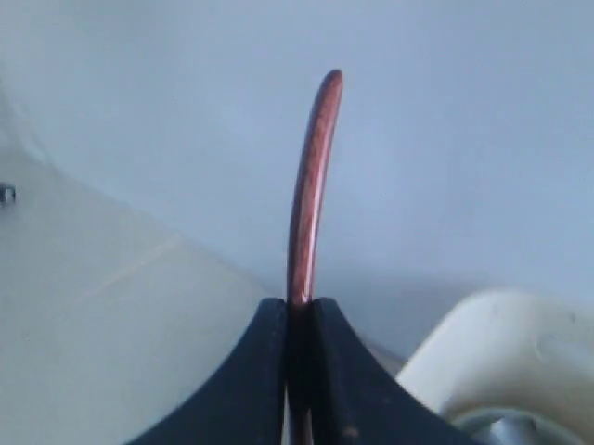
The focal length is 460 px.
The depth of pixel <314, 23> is 39.0 centimeters.
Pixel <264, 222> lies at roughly 56.2 centimeters from the camera.
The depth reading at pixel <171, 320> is 58.4 centimeters.
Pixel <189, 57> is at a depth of 51.6 centimeters.
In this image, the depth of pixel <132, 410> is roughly 47.4 centimeters.
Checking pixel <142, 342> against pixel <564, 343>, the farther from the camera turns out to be pixel <142, 342>.
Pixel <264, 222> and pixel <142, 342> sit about 20.6 centimeters from each other.
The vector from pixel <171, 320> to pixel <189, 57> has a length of 32.3 centimeters.
